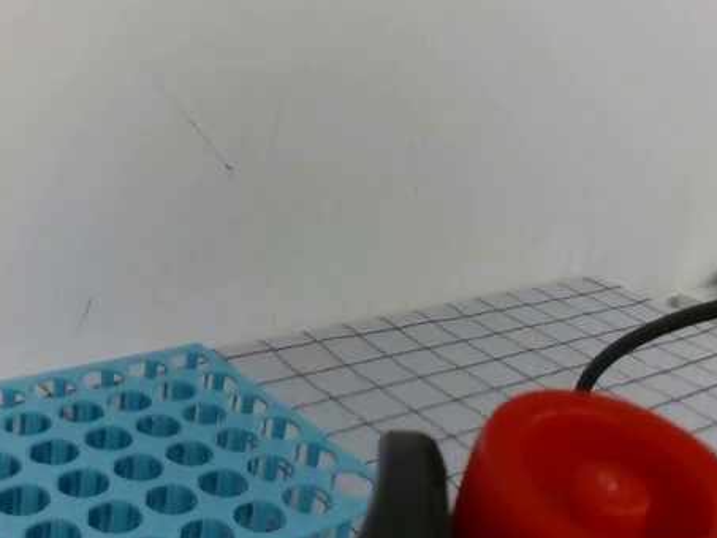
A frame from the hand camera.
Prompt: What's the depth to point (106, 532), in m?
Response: roughly 0.468m

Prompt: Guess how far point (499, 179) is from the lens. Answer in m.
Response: roughly 0.916m

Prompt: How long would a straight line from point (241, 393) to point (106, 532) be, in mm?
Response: roughly 158mm

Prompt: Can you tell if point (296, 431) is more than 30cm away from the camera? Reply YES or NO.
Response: YES

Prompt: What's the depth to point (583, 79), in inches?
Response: roughly 37.0in

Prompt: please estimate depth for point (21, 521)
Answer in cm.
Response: roughly 44.0cm

